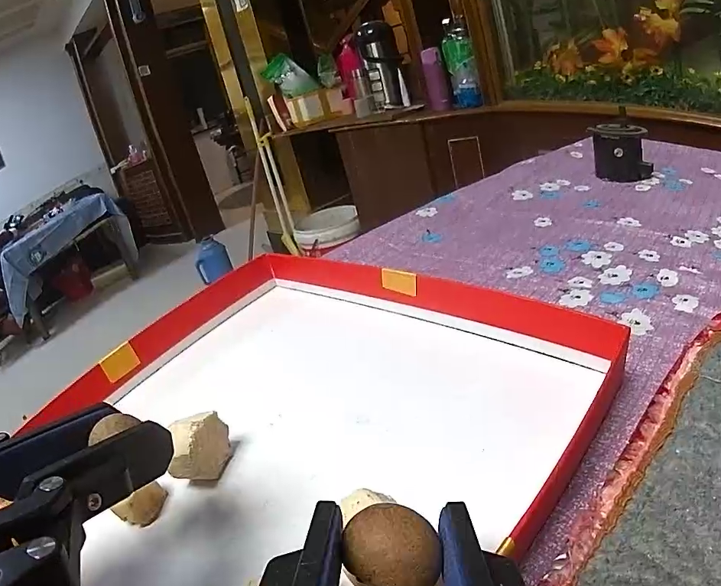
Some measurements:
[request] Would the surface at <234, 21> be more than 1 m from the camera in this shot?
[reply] yes
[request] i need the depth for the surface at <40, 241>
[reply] I'd estimate 2.92 m.
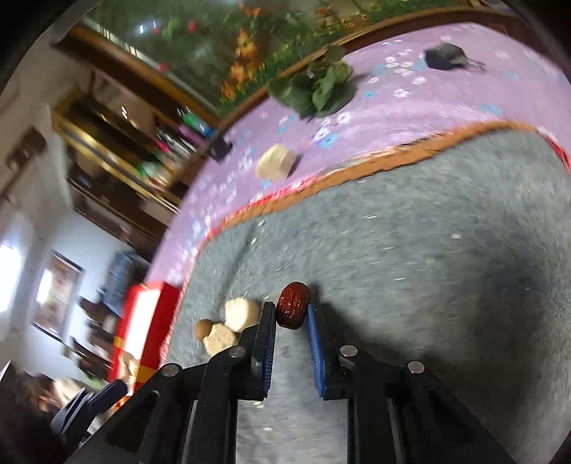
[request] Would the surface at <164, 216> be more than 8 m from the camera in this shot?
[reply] no
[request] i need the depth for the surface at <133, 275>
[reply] I'd estimate 3.21 m.
